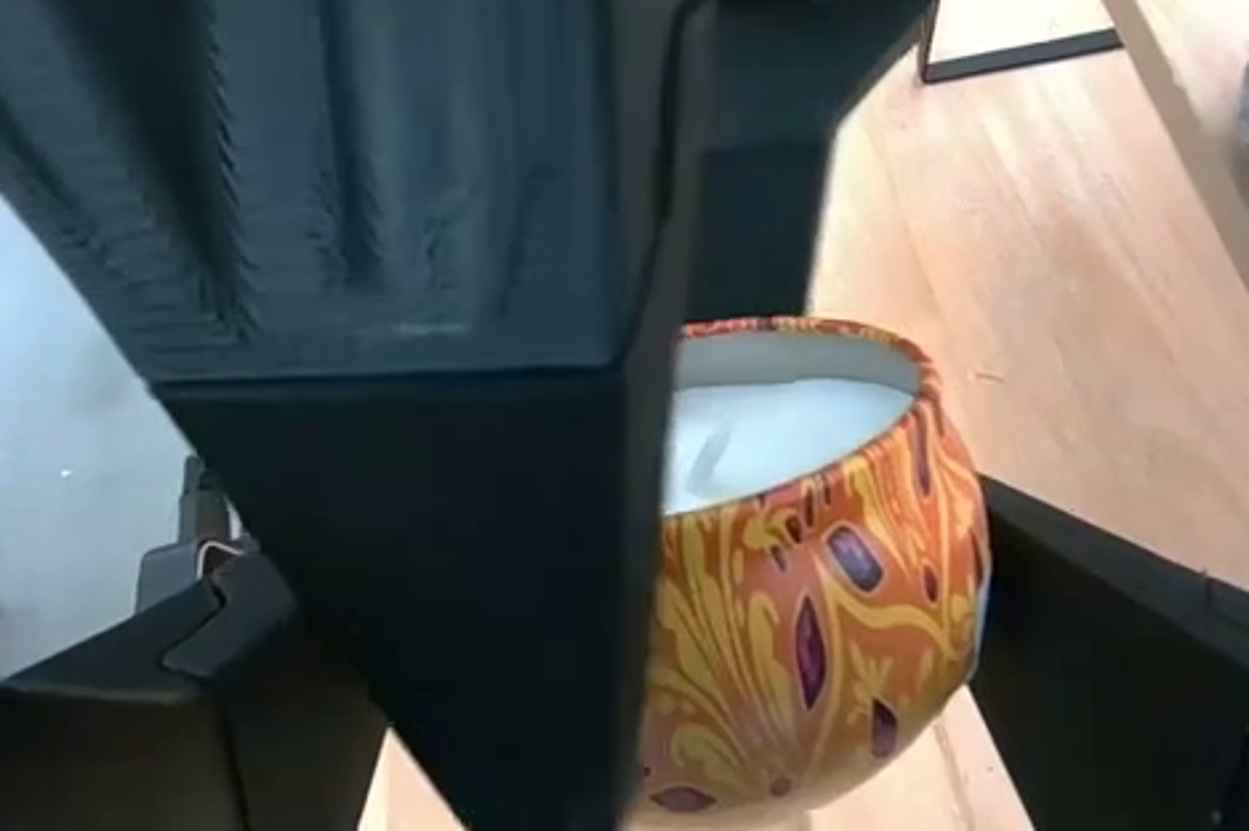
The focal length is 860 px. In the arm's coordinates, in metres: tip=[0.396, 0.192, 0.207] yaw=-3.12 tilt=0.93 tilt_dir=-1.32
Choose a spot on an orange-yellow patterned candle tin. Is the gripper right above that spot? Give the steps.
Orange-yellow patterned candle tin: pixel (826, 534)
Spot straight below the gripper: (667, 503)
Error right in the picture ~ 0.020 m
Error up in the picture ~ -0.016 m
Picture right, in the arm's axes = (cos(yaw), sin(yaw)) = (cos(-3.12), sin(-3.12)) = (-1.000, -0.022)
Picture up, in the arm's axes = (-sin(yaw), cos(yaw)) = (0.022, -1.000)
Move = error right * picture right + error up * picture up = 0.020 * (-1.000, -0.022) + (-0.016) * (0.022, -1.000) = (-0.020, 0.016) m
New position = tip + move = (0.396, 0.192) + (-0.020, 0.016) = (0.376, 0.208) m
Distance to move = sqrt((-0.020)**2 + 0.016**2) = 0.026 m
Lined up (within 0.02 m)? 0.026 >= 0.02, so no
